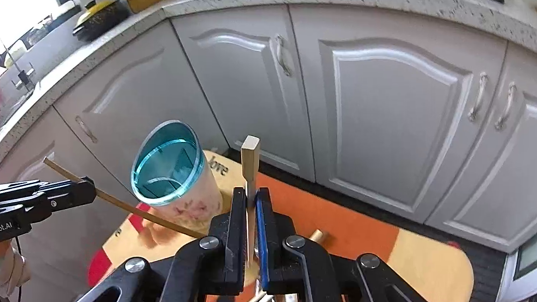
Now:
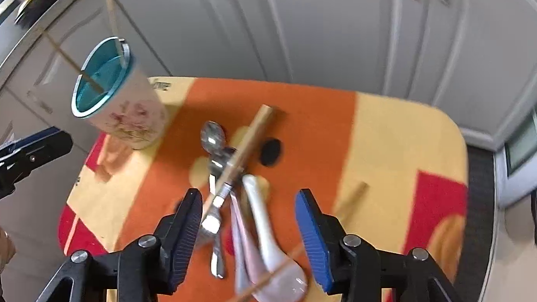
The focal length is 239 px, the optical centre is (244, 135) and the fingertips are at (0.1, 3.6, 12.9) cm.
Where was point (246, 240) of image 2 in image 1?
out of view
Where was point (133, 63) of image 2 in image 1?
[203, 164]
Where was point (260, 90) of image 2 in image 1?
[312, 204]
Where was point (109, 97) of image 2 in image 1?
[177, 196]
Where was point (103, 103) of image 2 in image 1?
[170, 199]
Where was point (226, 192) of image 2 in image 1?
[268, 299]
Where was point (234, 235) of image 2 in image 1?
out of view
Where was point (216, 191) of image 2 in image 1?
[258, 297]
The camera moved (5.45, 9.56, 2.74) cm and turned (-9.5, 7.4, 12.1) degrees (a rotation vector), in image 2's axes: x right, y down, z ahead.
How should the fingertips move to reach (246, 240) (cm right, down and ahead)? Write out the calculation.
Same point in image 1: out of view, so can't triangulate
Depth by eye ≈ 22.1 cm
Right of the camera ≈ 0.1 cm
Down from the camera ≈ 10.5 cm
Offset = (right, down, depth) − fingertips = (0.1, 10.5, 22.1) − (0.1, 3.6, 12.9) = (0.0, 6.9, 9.2) cm
Between the fingers? no
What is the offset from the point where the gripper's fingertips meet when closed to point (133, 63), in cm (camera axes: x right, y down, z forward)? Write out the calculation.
Same point in image 1: (203, 164)
Lens distortion: too large to triangulate
Depth by eye ≈ 27.8 cm
Right of the camera ≈ -14.6 cm
Down from the camera ≈ -9.4 cm
Offset = (right, down, depth) − fingertips = (-14.6, -9.4, 27.8) − (0.1, 3.6, 12.9) = (-14.7, -13.0, 14.9) cm
Between the fingers? no
